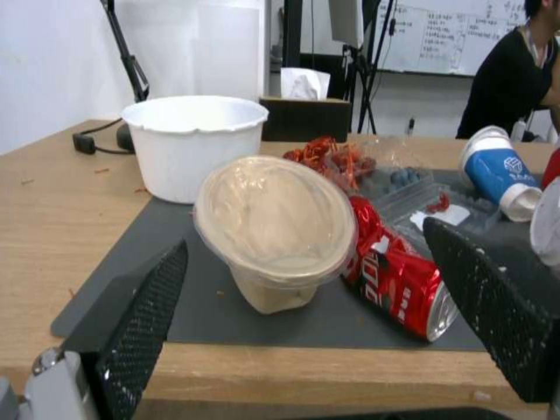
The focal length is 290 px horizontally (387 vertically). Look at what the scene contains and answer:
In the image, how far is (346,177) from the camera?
44.9 cm

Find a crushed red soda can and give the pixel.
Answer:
[402,280]

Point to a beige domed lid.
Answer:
(274, 227)

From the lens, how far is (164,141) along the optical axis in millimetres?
371

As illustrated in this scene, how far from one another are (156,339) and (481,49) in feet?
10.390

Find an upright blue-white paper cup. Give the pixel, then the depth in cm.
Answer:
[502,175], 44.6 cm

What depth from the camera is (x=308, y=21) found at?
2560 millimetres

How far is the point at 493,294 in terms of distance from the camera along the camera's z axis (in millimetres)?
81

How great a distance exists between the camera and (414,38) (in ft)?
7.843

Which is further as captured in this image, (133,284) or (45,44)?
(45,44)

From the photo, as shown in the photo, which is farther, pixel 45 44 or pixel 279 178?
pixel 45 44

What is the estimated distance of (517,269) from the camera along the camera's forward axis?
79mm

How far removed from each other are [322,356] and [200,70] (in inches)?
26.35

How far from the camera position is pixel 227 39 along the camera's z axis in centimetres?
69.8

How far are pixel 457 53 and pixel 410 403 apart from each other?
290.9cm

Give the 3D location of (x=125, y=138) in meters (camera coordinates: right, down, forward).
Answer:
(-0.326, -0.117, 0.601)

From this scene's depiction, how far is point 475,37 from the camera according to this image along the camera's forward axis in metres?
2.411

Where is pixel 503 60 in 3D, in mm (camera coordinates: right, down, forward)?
(1230, -622, 1543)

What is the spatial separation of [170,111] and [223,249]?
0.394 meters

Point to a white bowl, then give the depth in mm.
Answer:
(195, 140), 372 mm

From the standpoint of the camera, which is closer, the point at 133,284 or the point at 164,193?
the point at 133,284
